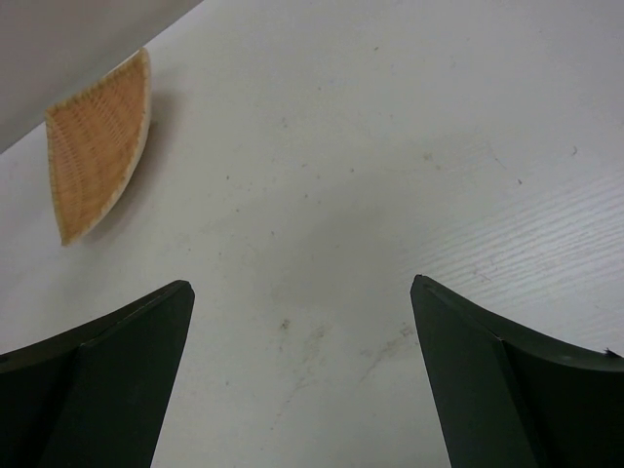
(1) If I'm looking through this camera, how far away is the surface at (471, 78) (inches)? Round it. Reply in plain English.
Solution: The distance from the camera to the surface at (471, 78) is 11 inches.
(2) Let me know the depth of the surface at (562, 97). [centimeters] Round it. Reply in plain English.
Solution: In this image, the depth of the surface at (562, 97) is roughly 26 centimeters.
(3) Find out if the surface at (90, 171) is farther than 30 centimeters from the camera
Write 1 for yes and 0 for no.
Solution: 1
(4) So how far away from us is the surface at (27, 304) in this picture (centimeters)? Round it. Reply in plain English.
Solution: In this image, the depth of the surface at (27, 304) is roughly 48 centimeters.
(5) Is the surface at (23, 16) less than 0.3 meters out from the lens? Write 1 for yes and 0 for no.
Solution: 0
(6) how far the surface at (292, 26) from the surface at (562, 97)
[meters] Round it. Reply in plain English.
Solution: Taking depth into account, the surface at (292, 26) and the surface at (562, 97) are 0.27 meters apart.
